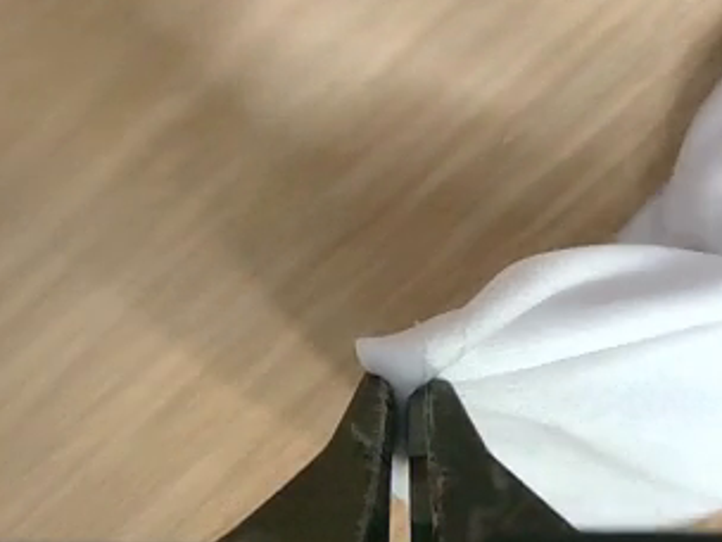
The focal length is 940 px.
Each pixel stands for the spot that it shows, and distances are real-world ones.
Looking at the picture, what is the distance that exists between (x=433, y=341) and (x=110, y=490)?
3.96 inches

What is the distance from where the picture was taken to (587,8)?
8.07 inches

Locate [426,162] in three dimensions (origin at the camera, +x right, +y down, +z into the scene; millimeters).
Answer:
(15, -25, 212)

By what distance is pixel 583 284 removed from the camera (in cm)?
18.8

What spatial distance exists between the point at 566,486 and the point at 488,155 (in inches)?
3.19

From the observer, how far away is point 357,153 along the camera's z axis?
0.682ft

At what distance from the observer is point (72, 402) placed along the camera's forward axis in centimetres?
21.8

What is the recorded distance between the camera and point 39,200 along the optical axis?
0.650ft

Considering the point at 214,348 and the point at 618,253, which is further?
the point at 214,348

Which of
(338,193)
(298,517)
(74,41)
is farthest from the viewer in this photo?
(338,193)

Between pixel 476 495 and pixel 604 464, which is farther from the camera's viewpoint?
pixel 604 464

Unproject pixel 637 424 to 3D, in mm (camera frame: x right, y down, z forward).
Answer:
(62, 34, 204)

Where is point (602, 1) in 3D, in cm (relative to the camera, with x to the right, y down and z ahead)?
(5.4, -6.0, 20.5)

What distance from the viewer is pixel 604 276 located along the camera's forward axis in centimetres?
19.0

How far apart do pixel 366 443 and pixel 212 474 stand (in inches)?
5.14

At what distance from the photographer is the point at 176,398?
0.732ft

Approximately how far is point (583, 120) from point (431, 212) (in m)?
0.042

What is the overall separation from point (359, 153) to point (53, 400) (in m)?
0.089

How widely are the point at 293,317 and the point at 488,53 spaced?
7.5 centimetres

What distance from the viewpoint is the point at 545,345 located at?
185mm

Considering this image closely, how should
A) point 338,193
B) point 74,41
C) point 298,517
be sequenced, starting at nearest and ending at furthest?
1. point 298,517
2. point 74,41
3. point 338,193

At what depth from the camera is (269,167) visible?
205 mm

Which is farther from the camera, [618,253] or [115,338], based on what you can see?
[115,338]
